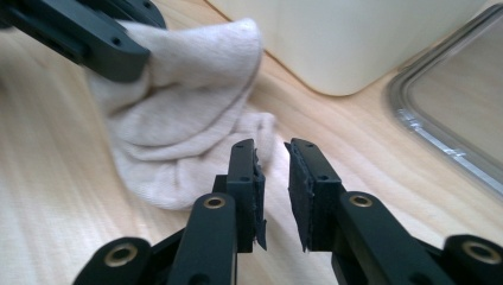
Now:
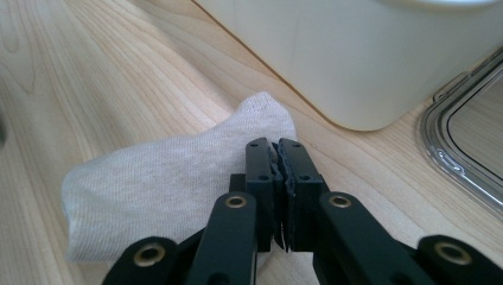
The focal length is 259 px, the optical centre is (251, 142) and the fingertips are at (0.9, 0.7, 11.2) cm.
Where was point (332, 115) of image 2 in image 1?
[312, 82]
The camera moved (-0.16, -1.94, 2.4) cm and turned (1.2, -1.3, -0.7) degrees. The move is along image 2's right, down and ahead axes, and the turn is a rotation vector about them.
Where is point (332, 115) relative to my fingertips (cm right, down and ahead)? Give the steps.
In image 1: (312, 82)
Lens distortion: small
Without the rotation = (312, 82) rotated by (-1.2, 1.3, 0.7) degrees = (319, 88)
Shift in y = 88 - 115 = -27 px
Pixels from centre = 88 - 142 = -54 px
Depth = (focal length * move down - pixels from centre * move ahead) / shift = (259 * (-1.94) - (-54) * 2.4) / (-27) = (-502.46 - (-129.6)) / (-27) = -372.86 / (-27) = 13.8 cm
Right of the camera = (x - centre x) * depth / focal length = (332 - 251) * 13.8 / 259 = 4.3 cm
Down from the camera = (y - centre y) * depth / focal length = (115 - 142) * 13.8 / 259 = -1.4 cm
Offset = (right, down, depth) - fingertips = (4.3, -1.4, 13.8) - (0.9, 0.7, 11.2) = (3.4, -2.1, 2.6) cm
Would closing now pinch that exact spot? no
